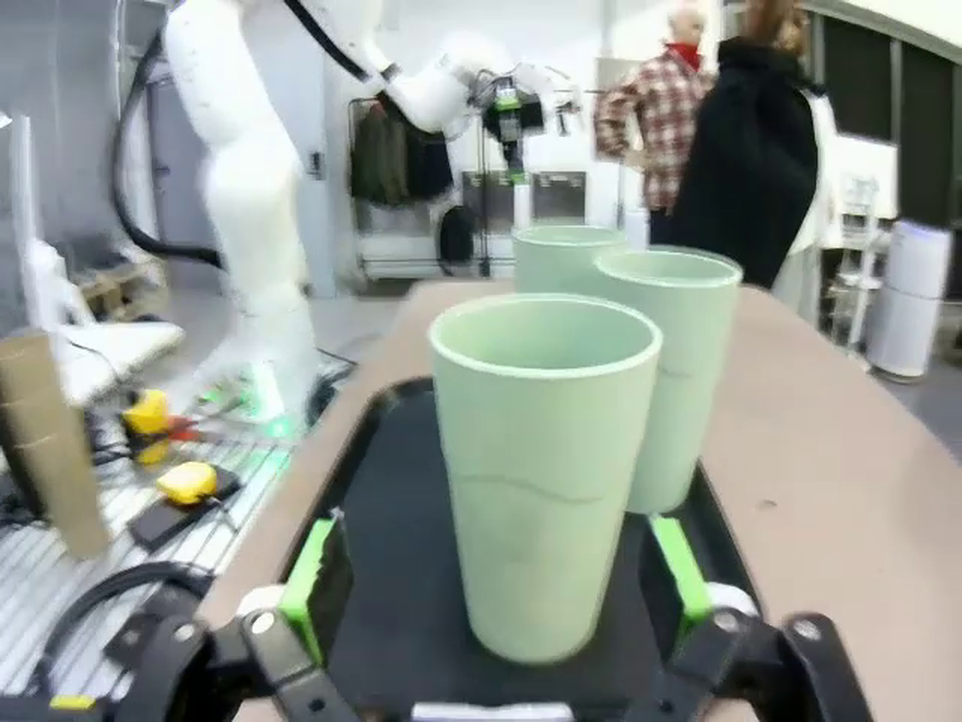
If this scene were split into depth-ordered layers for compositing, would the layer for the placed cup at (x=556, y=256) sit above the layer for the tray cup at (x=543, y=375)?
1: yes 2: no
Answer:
2
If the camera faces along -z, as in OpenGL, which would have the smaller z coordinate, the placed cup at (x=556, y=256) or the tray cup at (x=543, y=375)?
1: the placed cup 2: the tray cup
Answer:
1
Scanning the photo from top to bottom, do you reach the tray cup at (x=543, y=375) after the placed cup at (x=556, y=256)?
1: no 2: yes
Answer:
2
